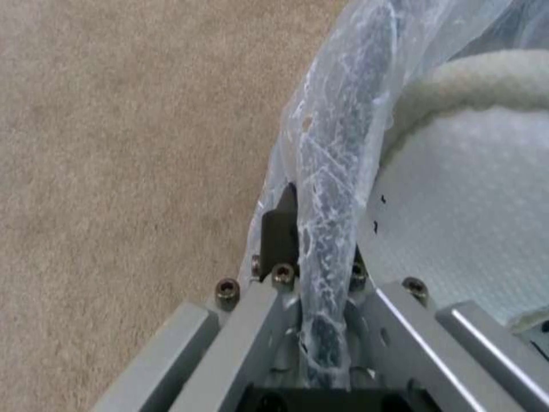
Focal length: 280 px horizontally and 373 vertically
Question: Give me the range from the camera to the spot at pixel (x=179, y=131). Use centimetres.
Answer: Somewhere near 39 centimetres.

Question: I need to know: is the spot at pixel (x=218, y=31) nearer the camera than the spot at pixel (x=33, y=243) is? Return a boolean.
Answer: false

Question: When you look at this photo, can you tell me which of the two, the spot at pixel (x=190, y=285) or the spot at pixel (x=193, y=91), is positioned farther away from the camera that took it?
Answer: The more distant is the spot at pixel (x=193, y=91).

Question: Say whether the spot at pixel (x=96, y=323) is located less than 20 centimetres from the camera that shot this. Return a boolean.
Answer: false

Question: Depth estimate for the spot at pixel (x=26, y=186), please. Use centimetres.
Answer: Around 36 centimetres.

